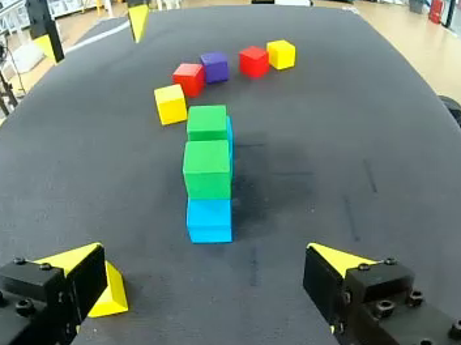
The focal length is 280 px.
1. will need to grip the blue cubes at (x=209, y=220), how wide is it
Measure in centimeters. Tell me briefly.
Close to 3.2 cm.
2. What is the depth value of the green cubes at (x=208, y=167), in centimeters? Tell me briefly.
Looks like 17.6 cm.
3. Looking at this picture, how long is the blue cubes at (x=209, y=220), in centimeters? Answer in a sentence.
My estimate is 10.6 cm.
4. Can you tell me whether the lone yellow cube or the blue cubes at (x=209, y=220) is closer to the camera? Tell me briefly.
The lone yellow cube, it seems.
